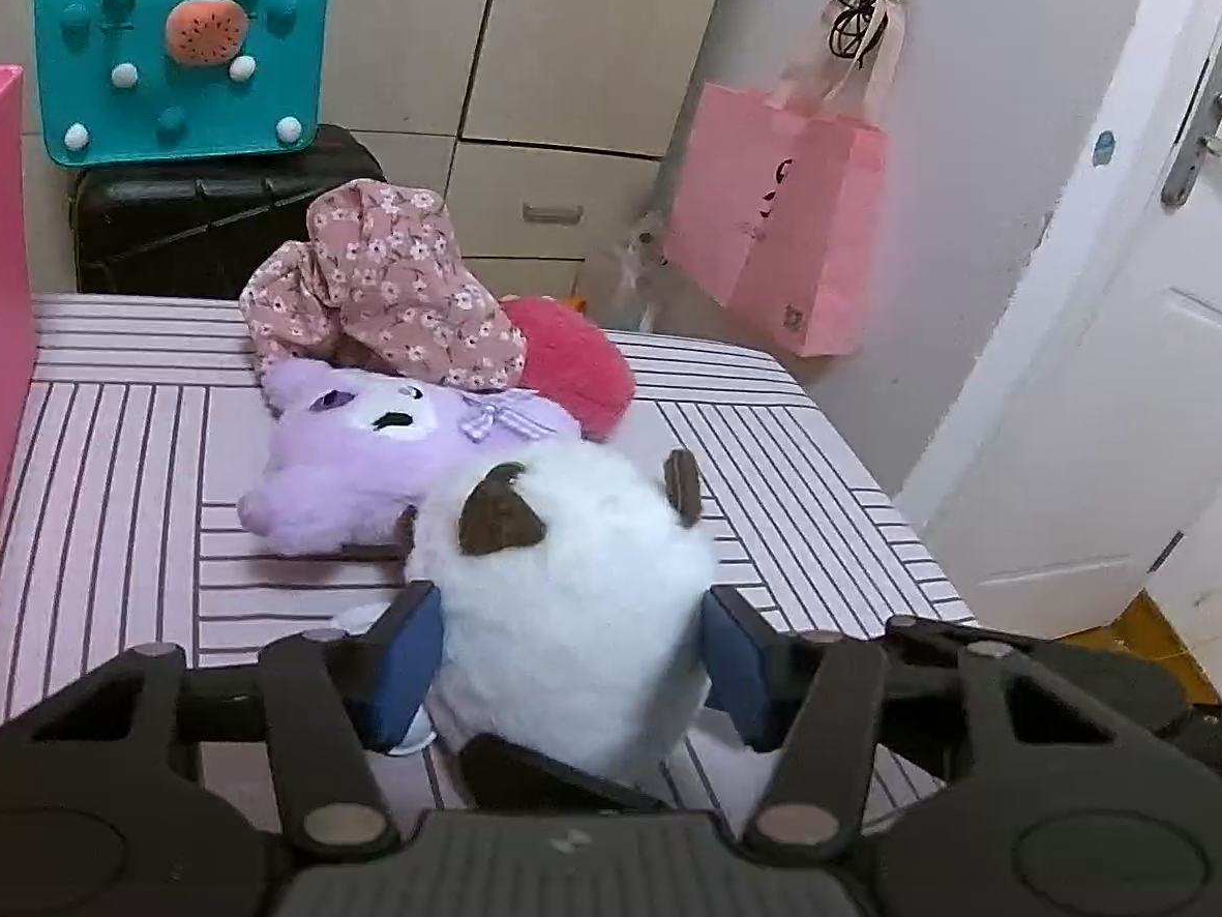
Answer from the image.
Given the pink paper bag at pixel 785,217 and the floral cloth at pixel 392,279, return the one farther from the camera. pink paper bag
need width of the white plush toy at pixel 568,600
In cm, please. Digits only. 6.2
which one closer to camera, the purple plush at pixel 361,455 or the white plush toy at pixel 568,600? white plush toy
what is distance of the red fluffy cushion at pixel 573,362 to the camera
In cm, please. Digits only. 26.7
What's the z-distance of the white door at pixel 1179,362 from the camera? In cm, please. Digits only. 77.5
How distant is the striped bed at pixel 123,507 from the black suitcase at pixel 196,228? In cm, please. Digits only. 58.4
